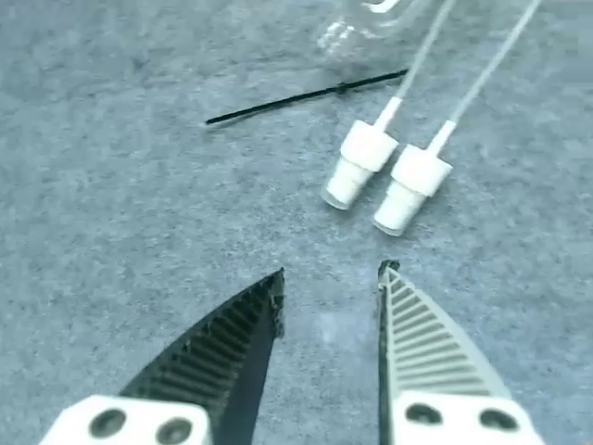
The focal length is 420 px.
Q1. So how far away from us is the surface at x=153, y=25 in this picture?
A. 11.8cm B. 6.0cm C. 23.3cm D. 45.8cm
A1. C. 23.3cm

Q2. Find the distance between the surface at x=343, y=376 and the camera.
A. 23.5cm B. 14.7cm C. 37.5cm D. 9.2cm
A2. A. 23.5cm

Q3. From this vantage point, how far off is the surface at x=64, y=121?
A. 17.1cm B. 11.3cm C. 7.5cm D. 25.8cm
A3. D. 25.8cm

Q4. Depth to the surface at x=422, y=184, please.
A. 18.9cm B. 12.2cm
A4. A. 18.9cm

